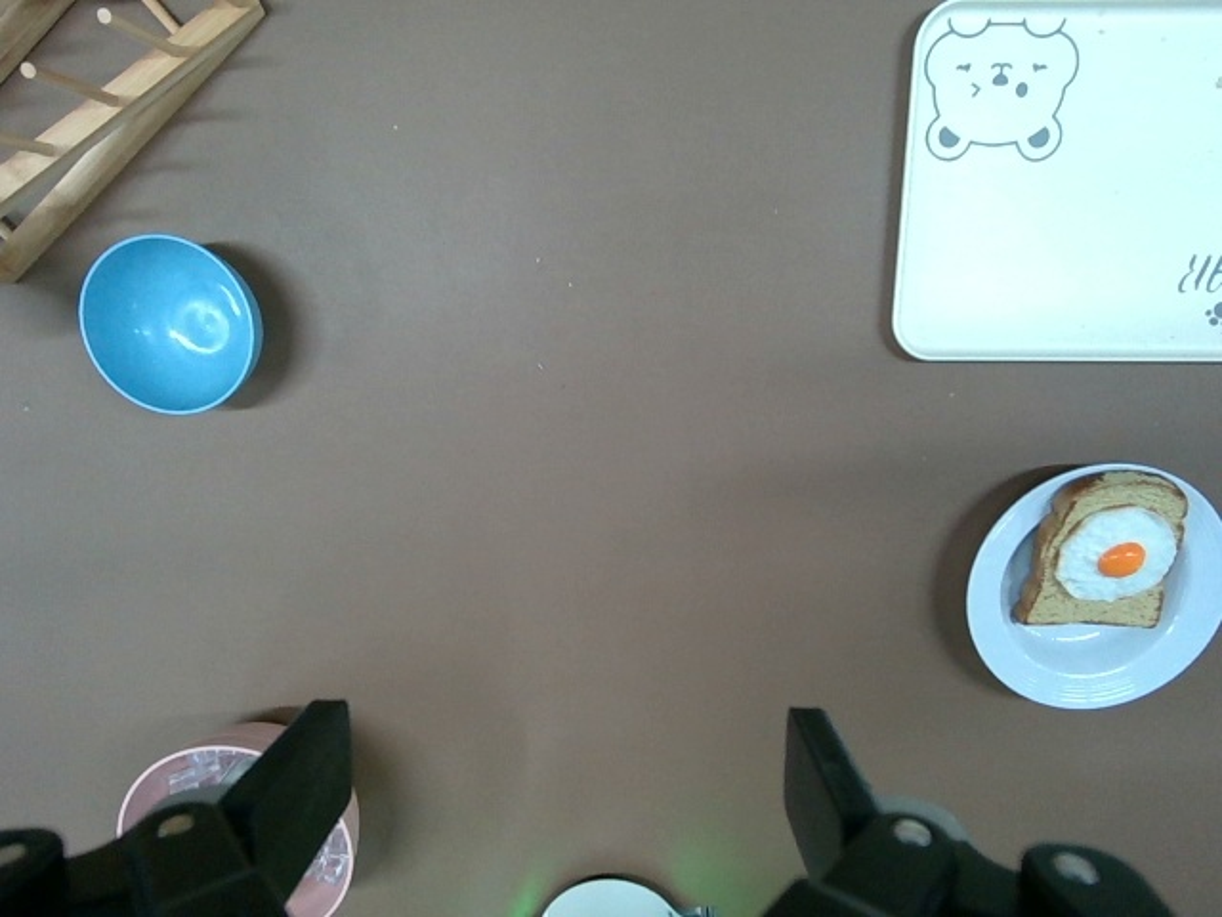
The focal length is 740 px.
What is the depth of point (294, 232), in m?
0.593
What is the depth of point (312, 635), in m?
0.671
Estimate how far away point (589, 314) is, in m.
0.605
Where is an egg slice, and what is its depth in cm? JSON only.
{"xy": [1117, 553], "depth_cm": 59.3}
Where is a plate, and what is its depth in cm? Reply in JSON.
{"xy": [1075, 667], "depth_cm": 64.4}
